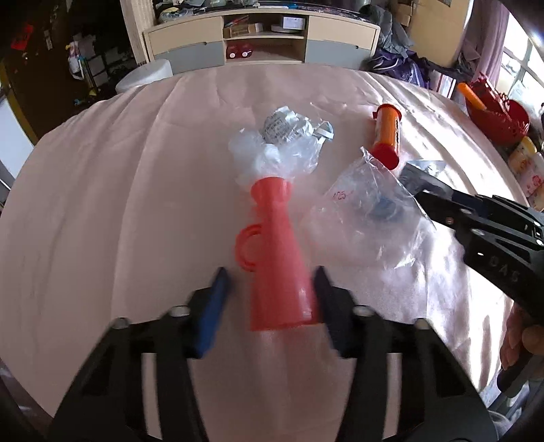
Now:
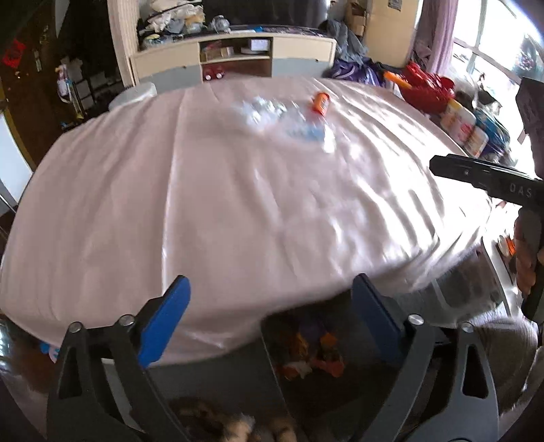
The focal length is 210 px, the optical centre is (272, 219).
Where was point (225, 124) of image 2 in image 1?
[219, 163]
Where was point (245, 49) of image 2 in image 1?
[276, 26]
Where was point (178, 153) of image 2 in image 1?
[131, 231]
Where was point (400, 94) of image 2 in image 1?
[467, 111]
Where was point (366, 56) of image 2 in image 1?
[411, 50]
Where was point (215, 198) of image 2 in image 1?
hidden
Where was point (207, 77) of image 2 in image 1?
[232, 54]
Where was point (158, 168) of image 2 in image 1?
[102, 261]
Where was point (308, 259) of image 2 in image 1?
out of view
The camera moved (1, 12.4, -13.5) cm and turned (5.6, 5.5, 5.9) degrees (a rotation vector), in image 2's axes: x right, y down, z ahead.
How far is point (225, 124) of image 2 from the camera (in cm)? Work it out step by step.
Same point in image 1: (219, 163)
Lens distortion: too large to triangulate
Depth ≈ 30.3 cm
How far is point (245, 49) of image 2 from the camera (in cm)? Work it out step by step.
Same point in image 1: (276, 26)
Lens distortion: too large to triangulate
Depth ≈ 115.5 cm
